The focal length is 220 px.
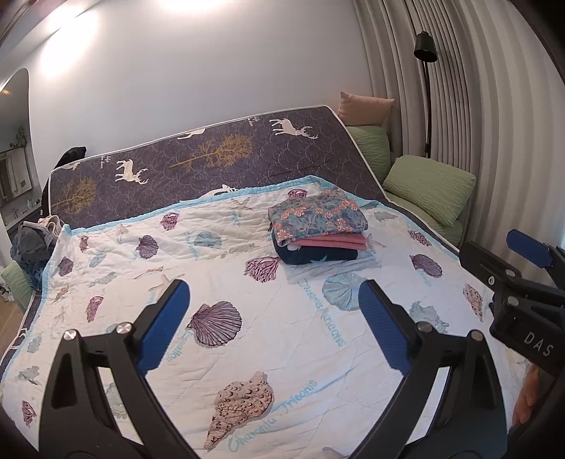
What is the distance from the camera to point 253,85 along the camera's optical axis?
1139 millimetres

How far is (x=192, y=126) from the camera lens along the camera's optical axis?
115.3cm

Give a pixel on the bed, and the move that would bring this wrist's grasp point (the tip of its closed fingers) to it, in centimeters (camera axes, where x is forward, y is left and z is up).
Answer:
(282,353), offset (16.8, -1.5, -17.2)

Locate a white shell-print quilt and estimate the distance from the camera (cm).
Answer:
[317, 367], 26.7 cm

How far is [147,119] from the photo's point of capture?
106.0cm

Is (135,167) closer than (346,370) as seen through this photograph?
No

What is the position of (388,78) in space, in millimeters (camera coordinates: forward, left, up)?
(1088, -791, 996)

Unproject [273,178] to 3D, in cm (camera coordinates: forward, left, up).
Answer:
(100.0, 0.1, 20.9)

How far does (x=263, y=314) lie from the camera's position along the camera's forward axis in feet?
1.237

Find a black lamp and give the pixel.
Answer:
(425, 46)

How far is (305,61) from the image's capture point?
1131 mm

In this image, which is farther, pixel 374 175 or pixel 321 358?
pixel 374 175

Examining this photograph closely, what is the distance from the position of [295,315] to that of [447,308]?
33.6 centimetres

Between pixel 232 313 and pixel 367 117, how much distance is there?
1317 millimetres

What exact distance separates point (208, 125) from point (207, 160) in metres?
0.311

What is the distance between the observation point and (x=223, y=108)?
1158 millimetres

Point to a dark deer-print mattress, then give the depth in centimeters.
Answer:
[212, 159], 103.8 centimeters

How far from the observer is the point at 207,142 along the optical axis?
108.1 cm

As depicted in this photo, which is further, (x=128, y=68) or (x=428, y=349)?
(x=128, y=68)

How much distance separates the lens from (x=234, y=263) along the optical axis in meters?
0.557

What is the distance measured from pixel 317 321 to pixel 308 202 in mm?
304
